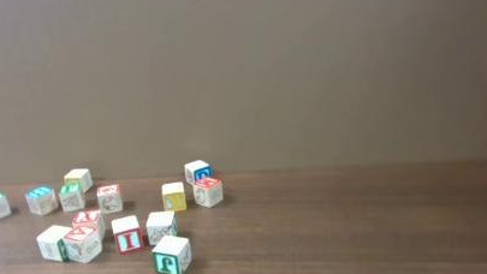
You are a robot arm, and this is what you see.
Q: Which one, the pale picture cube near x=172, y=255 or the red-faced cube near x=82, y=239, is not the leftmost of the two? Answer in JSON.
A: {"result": "the pale picture cube"}
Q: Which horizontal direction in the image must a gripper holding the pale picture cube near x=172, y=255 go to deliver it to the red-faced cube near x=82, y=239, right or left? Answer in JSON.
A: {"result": "left"}
